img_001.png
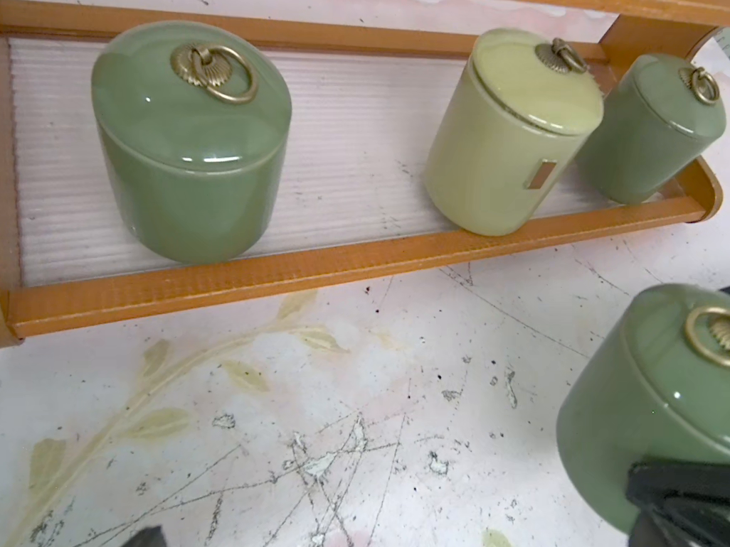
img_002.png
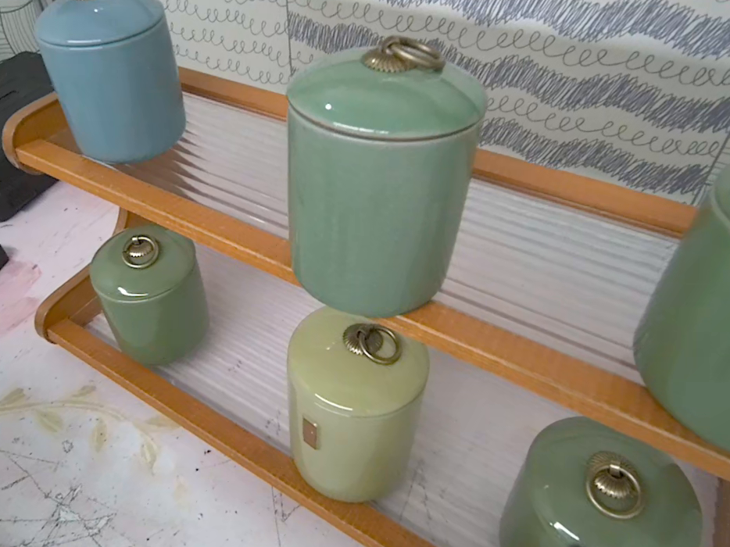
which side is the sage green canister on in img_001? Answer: Left.
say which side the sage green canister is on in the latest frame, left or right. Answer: Left.
